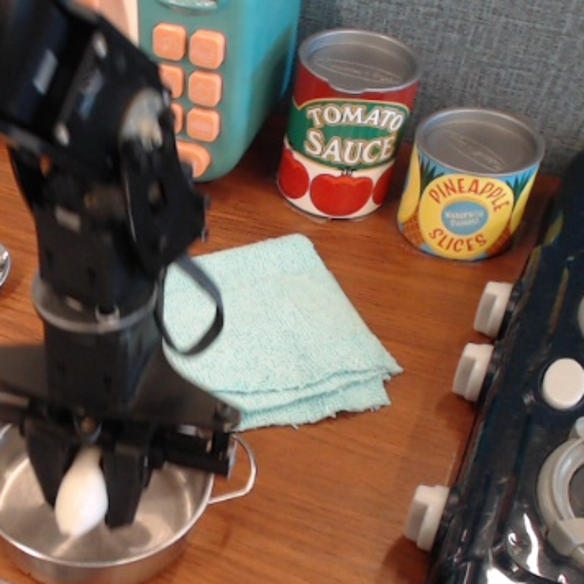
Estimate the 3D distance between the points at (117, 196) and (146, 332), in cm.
6.3
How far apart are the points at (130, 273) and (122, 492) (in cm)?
9.6
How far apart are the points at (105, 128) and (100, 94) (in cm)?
1.0
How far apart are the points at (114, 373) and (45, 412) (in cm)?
4.4
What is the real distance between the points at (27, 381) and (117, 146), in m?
0.117
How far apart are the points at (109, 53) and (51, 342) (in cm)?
11.2
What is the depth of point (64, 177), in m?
0.301
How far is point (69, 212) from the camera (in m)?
0.289
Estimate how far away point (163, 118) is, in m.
0.268
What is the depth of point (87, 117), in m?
0.241
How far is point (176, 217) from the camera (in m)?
0.298
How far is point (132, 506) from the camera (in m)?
0.371
